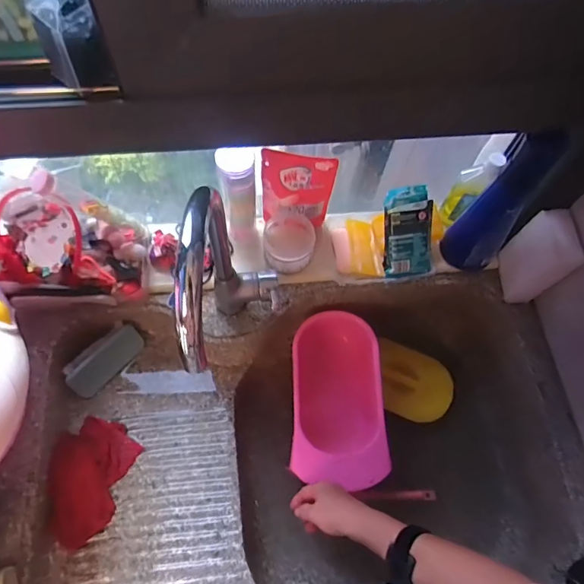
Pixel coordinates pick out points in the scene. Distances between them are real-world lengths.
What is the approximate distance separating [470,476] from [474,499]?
3.9 centimetres

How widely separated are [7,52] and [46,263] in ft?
0.956

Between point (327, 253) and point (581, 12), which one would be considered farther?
point (327, 253)

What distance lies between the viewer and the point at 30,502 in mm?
572

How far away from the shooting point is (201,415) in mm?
715

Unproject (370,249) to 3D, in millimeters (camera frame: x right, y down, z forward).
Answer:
(131, -68, 749)

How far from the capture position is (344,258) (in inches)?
28.93

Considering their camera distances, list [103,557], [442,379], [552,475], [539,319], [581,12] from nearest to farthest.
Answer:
[581,12] → [103,557] → [552,475] → [539,319] → [442,379]

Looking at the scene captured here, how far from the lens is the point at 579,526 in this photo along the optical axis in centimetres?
60.6

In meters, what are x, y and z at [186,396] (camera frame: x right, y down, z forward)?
(-0.183, 0.183, 0.732)

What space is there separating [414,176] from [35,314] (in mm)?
768

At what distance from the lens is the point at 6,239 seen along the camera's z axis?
65.3 centimetres

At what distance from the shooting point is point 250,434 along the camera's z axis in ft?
2.509

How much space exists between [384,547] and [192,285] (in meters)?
0.398

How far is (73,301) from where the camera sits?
26.65 inches

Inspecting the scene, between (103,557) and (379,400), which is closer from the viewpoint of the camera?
(103,557)

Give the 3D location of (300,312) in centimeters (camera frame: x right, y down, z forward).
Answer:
(1.3, 3.8, 75.8)

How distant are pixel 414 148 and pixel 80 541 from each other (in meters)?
0.915

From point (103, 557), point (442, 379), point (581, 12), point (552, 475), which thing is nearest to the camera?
point (581, 12)

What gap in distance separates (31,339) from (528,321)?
82.1cm

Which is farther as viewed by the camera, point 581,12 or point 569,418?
point 569,418

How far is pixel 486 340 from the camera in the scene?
0.797 meters

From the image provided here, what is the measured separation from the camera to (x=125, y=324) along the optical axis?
2.429 feet
